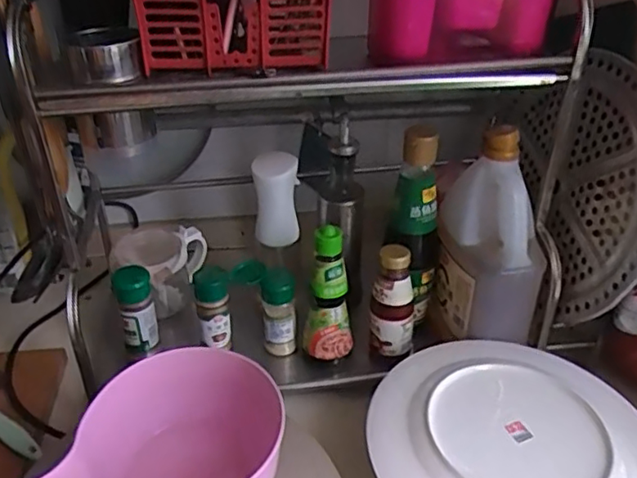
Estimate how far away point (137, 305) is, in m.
0.655
